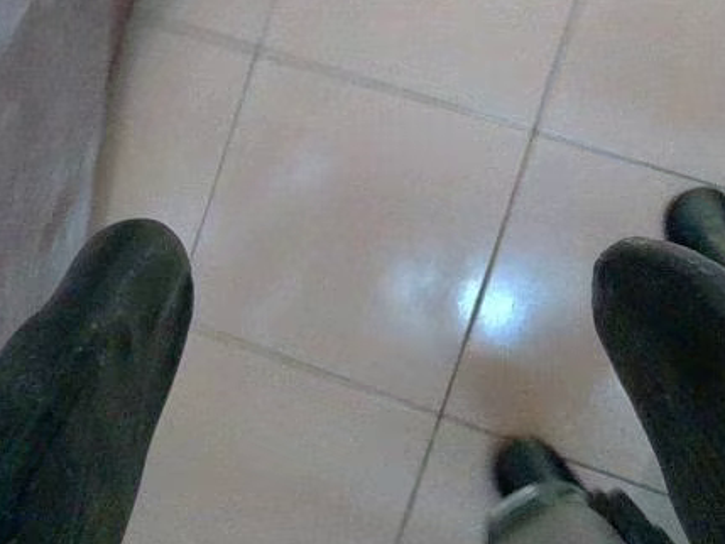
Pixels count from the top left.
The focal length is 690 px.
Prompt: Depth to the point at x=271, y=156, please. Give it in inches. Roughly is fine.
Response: about 27 inches

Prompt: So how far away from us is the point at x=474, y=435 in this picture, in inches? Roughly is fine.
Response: about 26 inches

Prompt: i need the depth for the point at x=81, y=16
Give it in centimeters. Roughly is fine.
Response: about 53 centimeters

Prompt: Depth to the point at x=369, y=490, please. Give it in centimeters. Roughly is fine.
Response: about 69 centimeters

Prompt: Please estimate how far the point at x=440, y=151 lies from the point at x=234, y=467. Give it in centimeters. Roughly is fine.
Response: about 38 centimeters

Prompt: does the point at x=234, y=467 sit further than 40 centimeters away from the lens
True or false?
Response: true

